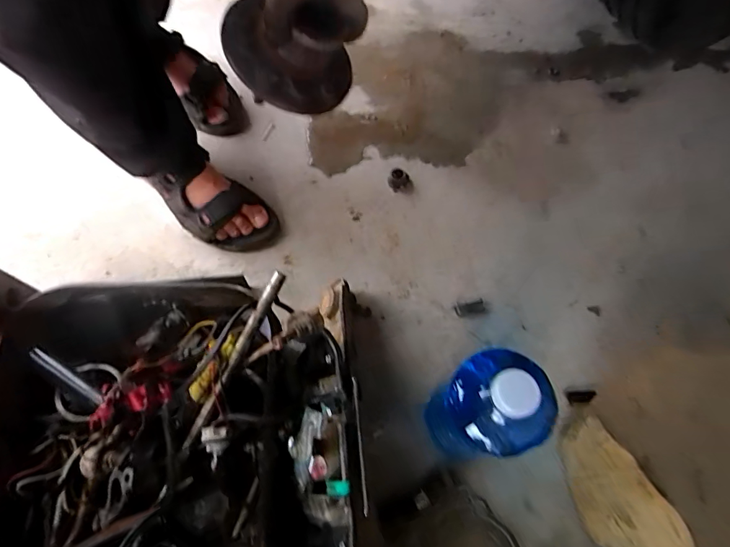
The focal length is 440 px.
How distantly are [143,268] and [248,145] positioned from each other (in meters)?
0.277

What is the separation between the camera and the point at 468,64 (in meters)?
0.885

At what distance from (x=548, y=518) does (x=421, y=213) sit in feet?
1.560

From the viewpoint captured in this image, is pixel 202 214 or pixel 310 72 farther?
pixel 202 214

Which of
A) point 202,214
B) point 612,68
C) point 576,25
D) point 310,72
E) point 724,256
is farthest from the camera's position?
point 576,25

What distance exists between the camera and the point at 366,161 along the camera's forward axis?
77.4cm

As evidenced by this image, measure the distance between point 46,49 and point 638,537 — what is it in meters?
0.757

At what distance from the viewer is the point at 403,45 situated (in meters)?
0.887

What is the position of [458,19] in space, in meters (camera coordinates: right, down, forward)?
(0.191, -0.521, 0.905)

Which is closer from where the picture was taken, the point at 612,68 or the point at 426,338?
the point at 426,338

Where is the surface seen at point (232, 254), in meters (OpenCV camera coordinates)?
(-0.207, -0.030, 0.694)

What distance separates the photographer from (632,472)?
0.462m

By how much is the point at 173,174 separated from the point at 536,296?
57.4cm

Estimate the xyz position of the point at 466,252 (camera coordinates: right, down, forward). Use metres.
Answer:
(0.164, -0.034, 0.716)

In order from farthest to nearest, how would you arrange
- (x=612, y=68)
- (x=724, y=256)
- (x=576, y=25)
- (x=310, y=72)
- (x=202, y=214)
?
1. (x=576, y=25)
2. (x=612, y=68)
3. (x=724, y=256)
4. (x=202, y=214)
5. (x=310, y=72)

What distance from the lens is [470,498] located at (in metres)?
0.581

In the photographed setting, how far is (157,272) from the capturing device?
2.221 feet

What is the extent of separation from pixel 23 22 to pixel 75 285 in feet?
1.294

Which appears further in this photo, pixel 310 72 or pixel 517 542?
pixel 517 542

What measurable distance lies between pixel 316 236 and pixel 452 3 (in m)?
0.599

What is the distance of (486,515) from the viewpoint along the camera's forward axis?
0.576 m

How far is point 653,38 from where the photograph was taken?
0.620 m

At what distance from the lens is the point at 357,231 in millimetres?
727
